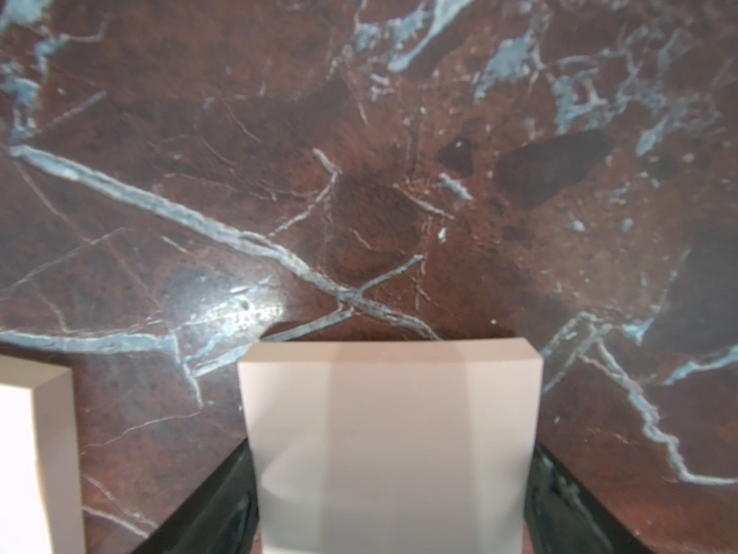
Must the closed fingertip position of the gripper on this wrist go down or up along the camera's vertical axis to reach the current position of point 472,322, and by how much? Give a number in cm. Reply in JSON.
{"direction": "up", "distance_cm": 3.7}

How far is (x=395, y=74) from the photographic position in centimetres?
7.4

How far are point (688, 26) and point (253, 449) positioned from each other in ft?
0.476

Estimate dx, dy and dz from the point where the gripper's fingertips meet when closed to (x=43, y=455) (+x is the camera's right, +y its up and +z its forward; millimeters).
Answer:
(-101, 1, 2)

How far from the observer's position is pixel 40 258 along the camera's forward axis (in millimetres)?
92

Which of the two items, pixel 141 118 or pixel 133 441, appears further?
pixel 133 441

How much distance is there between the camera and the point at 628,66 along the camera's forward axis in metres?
0.069

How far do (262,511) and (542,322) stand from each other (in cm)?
9.3

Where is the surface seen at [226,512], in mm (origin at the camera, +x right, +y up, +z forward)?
(-33, -51, 76)

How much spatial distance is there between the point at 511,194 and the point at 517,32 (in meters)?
0.034

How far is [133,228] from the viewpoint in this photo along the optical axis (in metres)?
0.088

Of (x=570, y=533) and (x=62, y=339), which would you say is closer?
(x=570, y=533)

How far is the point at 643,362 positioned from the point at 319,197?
0.340 ft

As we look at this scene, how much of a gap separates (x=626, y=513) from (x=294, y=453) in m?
0.113

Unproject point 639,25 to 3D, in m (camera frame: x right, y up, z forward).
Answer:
(0.063, 0.054, 0.067)

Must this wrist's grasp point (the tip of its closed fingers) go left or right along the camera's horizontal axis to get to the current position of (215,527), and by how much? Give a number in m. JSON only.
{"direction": "left", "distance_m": 0.040}

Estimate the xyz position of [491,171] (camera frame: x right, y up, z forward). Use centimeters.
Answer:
(3.1, 2.5, 7.7)

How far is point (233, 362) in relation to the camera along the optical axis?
96 mm

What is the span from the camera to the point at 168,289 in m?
0.092

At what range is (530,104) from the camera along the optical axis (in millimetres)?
73

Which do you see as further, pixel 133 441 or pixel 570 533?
pixel 133 441

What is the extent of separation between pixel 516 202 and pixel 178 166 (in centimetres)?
8.8

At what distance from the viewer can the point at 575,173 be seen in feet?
0.249

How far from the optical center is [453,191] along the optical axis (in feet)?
0.260

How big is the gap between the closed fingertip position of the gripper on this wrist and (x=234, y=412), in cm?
5.0
